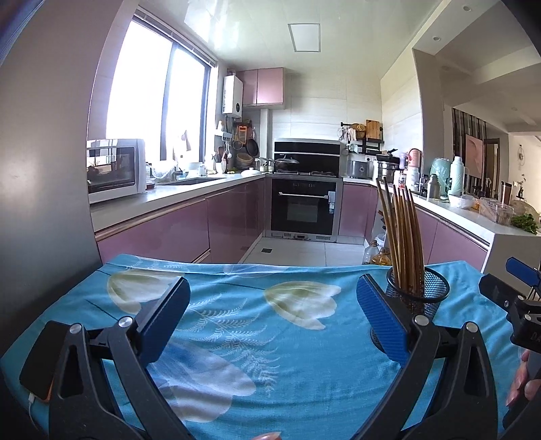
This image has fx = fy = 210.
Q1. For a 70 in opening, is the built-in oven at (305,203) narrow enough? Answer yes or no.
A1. Yes.

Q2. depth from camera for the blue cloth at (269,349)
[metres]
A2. 0.224 m.

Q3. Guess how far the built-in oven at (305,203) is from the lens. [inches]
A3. 96.2 in.

